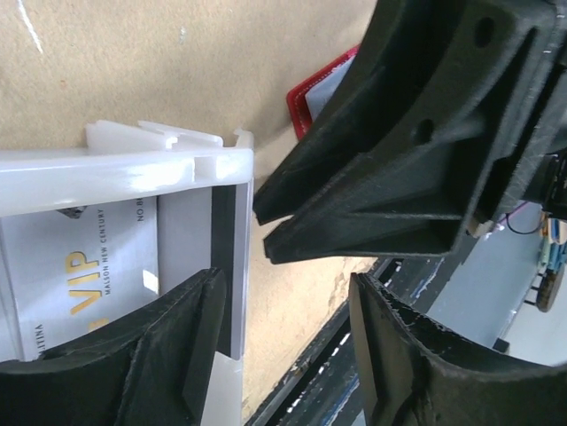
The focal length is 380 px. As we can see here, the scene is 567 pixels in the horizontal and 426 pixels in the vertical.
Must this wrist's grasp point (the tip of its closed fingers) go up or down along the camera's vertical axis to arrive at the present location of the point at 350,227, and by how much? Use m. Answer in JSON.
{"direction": "up", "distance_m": 0.019}

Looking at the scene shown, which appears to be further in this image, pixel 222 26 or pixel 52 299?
pixel 222 26

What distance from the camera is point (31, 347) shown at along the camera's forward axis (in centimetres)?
15.8

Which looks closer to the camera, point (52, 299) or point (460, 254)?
point (52, 299)

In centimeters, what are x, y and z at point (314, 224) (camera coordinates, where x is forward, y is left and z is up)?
(15.5, -1.3, -0.5)

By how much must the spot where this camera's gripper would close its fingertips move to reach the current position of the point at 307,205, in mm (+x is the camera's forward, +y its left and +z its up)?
(5, -9, 28)

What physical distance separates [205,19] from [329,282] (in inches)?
8.13

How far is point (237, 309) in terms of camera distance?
0.532ft

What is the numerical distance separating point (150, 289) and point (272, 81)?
12.7cm

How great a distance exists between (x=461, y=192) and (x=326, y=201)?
0.053 metres

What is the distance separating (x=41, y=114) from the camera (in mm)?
144

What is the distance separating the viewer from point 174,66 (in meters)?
0.173

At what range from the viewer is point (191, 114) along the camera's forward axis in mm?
185

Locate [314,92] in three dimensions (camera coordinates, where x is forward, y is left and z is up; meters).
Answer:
(0.224, -0.018, 0.071)

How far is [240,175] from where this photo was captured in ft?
0.399

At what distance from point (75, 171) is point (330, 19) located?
195 mm

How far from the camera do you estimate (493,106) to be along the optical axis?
0.392 ft

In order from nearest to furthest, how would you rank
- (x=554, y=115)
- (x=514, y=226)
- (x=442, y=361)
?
(x=442, y=361)
(x=554, y=115)
(x=514, y=226)

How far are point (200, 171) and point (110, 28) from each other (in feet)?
0.283

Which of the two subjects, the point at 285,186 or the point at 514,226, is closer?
the point at 285,186

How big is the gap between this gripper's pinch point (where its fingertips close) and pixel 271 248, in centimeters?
1.6

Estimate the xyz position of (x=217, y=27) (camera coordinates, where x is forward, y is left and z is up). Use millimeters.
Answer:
(182, 31, 87)

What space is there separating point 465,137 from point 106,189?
0.368 ft

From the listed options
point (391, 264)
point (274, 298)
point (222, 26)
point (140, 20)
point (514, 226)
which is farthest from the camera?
point (514, 226)

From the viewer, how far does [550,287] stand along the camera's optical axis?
2.079 m

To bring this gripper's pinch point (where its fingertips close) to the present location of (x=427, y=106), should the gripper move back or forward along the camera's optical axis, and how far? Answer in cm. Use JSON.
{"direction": "back", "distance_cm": 2.5}

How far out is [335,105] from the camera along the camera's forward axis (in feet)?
0.521
